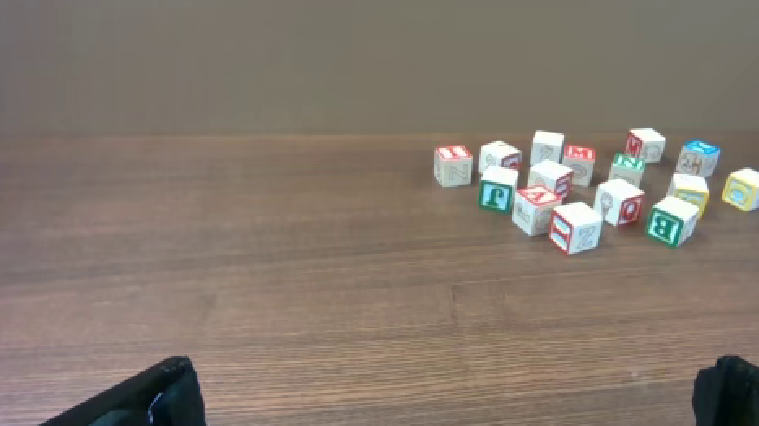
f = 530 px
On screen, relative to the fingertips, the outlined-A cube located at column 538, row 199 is higher.
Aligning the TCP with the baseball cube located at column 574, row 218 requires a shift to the right.
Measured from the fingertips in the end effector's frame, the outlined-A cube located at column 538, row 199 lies 6.9 centimeters to the right, 12.7 centimeters down and 33.3 centimeters forward.
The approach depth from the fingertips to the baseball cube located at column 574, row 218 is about 30.3 centimeters.
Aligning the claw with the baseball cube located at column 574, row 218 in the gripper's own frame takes 9.4 centimeters to the right and 13.0 centimeters down.
